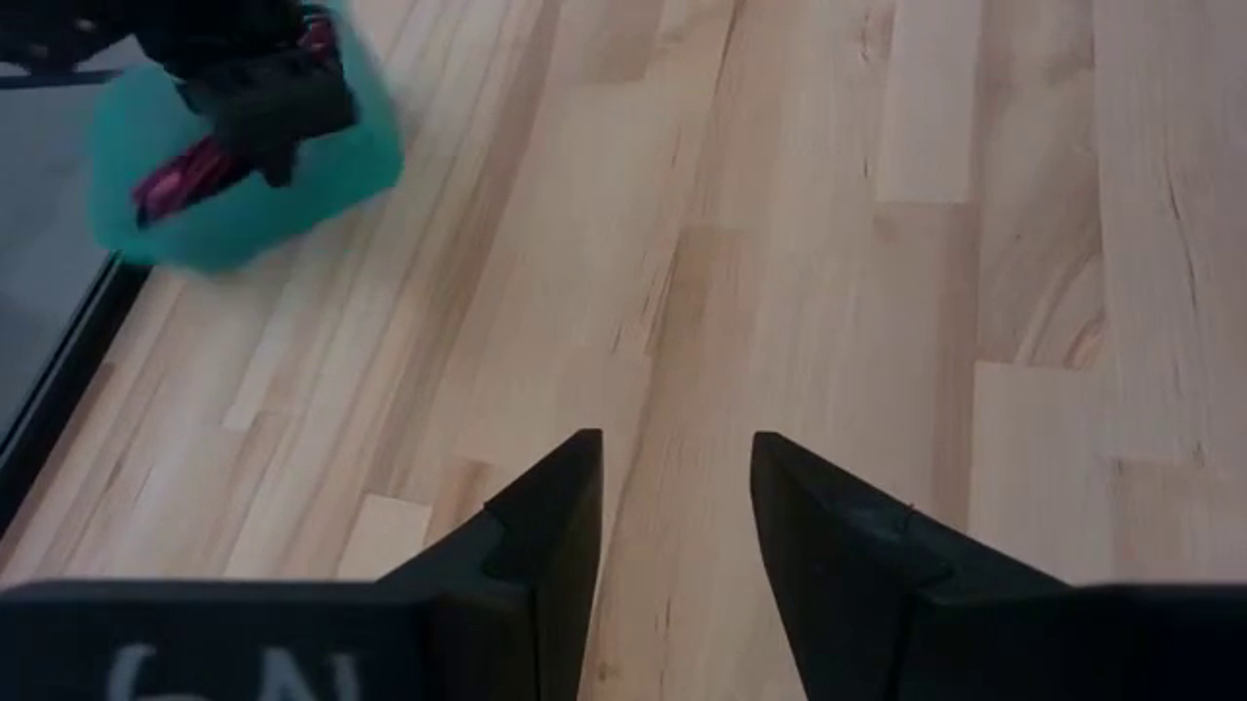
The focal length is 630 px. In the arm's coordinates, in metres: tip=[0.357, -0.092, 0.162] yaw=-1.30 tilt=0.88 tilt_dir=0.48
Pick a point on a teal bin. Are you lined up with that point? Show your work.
Teal bin: pixel (205, 240)
Where the gripper would land if lowered vertically: (760, 603)
Offset right in the picture: about -0.310 m
Offset up in the picture: about 0.214 m
Picture right, in the arm's axes = (cos(yaw), sin(yaw)) = (cos(-1.30), sin(-1.30)) = (0.267, -0.964)
Picture up, in the arm's axes = (-sin(yaw), cos(yaw)) = (0.964, 0.267)
Move = offset right * picture right + offset up * picture up = -0.310 * (0.267, -0.964) + 0.214 * (0.964, 0.267) = (0.124, 0.356) m
Goal = tip + move = (0.357, -0.092) + (0.124, 0.356) = (0.481, 0.264) m
Length of the move = sqrt(0.124^2 + 0.356^2) = 0.377 m
Lined up (within 0.02 m)? 0.377 >= 0.02, so no
